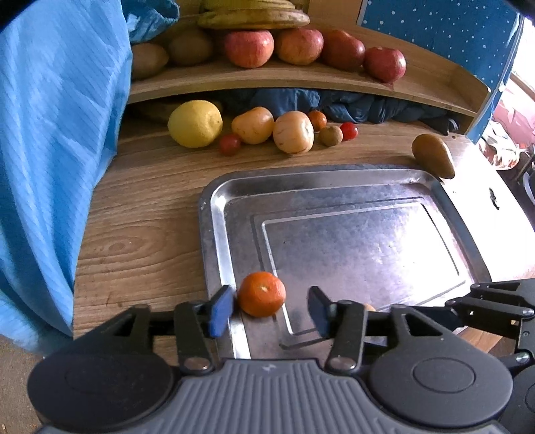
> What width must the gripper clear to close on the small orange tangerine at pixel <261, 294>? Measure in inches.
About 1.2 in.
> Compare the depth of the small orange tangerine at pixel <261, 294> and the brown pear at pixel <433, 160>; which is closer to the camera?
The small orange tangerine.
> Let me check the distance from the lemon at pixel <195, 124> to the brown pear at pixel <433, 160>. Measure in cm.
About 29.5 cm.
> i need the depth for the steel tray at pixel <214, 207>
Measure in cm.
About 20.5 cm.
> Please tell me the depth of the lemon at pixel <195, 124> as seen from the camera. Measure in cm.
About 22.4 cm.
